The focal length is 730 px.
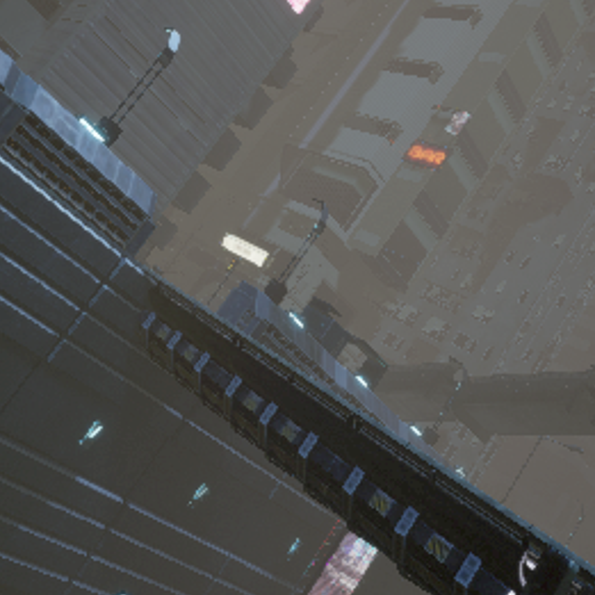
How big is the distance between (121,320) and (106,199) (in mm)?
3638

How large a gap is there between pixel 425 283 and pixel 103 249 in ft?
187

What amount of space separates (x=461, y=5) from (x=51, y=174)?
49.8 m

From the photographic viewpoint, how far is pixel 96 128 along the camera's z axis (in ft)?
67.7

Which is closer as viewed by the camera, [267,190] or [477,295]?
[267,190]

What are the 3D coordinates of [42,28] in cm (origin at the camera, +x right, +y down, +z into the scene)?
(-1138, -1200, 2976)

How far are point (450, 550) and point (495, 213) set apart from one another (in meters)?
62.8

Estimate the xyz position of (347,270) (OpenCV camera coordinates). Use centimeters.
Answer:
(353, -258, 5886)

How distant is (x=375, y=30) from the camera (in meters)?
63.0

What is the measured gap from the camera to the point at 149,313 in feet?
70.7

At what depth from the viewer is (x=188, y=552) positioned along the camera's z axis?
27.2 metres

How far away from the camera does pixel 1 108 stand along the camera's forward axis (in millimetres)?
16824

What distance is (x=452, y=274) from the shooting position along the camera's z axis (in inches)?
2941

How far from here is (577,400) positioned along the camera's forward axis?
40397 millimetres

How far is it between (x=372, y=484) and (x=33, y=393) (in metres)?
10.0

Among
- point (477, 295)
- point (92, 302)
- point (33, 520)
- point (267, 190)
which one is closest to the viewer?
point (92, 302)

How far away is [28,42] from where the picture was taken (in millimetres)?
29596

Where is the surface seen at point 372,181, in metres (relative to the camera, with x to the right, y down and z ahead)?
(5.55, -9.41, 57.76)

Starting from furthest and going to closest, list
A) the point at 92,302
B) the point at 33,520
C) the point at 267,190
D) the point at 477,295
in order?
the point at 477,295 > the point at 267,190 > the point at 33,520 > the point at 92,302

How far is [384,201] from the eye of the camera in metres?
57.6

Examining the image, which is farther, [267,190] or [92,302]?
[267,190]

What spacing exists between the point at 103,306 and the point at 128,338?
170 cm
